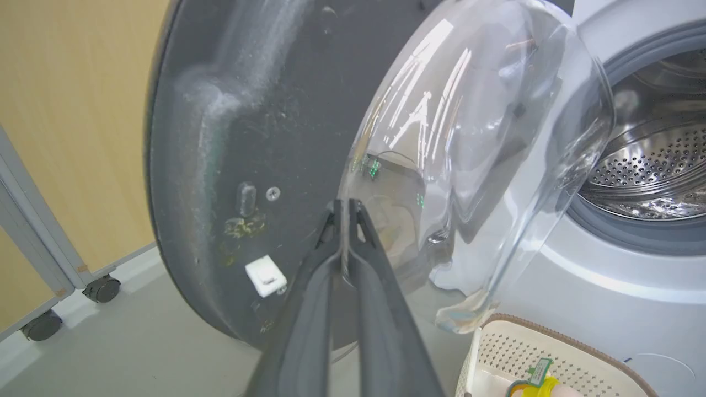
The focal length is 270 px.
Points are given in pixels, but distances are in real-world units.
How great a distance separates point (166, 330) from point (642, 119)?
4.019 feet

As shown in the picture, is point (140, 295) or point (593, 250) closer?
point (593, 250)

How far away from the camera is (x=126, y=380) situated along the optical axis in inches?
20.20

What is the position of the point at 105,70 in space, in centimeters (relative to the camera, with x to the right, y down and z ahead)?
(-50.0, -24.9, 52.7)

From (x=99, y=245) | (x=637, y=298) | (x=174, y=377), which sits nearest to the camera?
(x=637, y=298)

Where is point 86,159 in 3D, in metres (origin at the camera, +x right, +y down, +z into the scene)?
(-0.578, -0.072, 0.567)

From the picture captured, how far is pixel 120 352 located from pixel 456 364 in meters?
0.719

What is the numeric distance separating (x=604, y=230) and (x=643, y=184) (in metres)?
0.331

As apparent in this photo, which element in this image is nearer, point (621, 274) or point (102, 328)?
point (621, 274)

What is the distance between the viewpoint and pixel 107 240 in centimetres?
65.8

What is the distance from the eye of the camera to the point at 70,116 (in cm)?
52.0

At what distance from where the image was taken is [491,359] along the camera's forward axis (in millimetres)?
520

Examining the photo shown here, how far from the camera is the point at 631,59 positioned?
334 mm

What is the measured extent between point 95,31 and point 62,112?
174 mm

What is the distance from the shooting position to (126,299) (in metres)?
0.677

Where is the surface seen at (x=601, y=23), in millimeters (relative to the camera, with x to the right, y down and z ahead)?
(331, -223, 333)

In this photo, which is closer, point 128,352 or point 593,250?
point 593,250

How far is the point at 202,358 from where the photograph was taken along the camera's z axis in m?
0.549

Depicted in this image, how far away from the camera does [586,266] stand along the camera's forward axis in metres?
0.472

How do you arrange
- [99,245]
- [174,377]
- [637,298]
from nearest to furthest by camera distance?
[637,298]
[174,377]
[99,245]

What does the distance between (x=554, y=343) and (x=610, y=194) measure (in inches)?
17.96

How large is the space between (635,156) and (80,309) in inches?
56.87

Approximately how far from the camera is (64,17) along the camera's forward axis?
0.453 m
